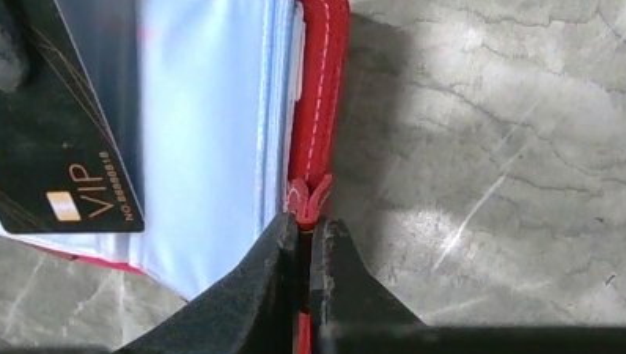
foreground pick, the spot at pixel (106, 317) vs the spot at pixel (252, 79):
spot at pixel (252, 79)
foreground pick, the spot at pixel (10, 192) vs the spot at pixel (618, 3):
spot at pixel (618, 3)
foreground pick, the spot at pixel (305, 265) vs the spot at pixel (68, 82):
spot at pixel (305, 265)
